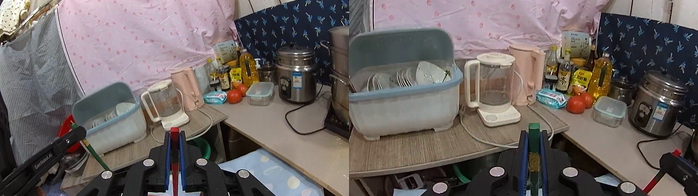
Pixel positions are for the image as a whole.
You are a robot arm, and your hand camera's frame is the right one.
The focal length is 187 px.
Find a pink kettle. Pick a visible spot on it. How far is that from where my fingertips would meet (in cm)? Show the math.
Where the fingertips would meet: pixel (533, 135), depth ≈ 13.1 cm
Pink kettle: pixel (529, 75), depth ≈ 74.9 cm
Forward = object depth - fingertip depth = 74.9 - 13.1 = 61.8 cm
Right of the fingertips ≈ -1.8 cm
Down from the fingertips ≈ -8.2 cm
Straight-line distance = sqrt(forward^2 + right^2 + down^2) = sqrt(61.8^2 + (-1.8)^2 + (-8.2)^2) = 62.4 cm
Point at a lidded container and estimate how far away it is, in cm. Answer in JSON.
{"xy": [609, 111], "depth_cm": 76.2}
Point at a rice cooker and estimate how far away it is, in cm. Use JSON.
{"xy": [657, 102], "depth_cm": 64.8}
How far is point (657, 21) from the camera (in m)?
0.831
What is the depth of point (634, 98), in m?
0.957
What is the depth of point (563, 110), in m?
0.859
